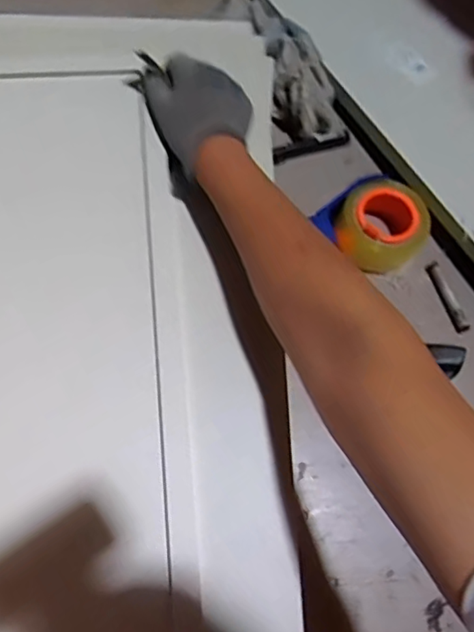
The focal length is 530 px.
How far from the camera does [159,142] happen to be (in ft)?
1.622

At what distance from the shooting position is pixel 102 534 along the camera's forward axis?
0.362 meters

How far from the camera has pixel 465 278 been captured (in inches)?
26.59

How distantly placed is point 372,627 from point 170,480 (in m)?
0.277

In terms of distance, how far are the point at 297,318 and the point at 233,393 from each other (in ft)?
0.319

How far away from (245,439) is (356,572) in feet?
0.701

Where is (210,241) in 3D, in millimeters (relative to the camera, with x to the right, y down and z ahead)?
(-25, -67, 483)

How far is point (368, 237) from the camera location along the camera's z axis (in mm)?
636

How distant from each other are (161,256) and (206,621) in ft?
0.941

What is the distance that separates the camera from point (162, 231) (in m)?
0.471

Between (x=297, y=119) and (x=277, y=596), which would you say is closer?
(x=277, y=596)

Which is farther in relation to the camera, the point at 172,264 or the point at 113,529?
the point at 172,264

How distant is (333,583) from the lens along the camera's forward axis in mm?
520

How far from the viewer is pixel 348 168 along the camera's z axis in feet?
2.352

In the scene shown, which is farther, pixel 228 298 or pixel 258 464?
pixel 228 298

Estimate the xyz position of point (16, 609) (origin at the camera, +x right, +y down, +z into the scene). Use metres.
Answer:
(-0.148, 0.197, 0.331)

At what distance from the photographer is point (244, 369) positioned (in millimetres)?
449

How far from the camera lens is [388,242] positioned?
0.652 m

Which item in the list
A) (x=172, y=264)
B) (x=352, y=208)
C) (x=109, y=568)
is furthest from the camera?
(x=352, y=208)

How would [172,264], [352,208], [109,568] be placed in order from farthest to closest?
[352,208] > [172,264] > [109,568]

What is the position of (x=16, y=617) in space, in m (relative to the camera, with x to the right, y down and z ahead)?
(-0.148, 0.202, 0.330)

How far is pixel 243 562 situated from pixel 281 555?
0.030 meters

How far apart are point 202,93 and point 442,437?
35.3 centimetres
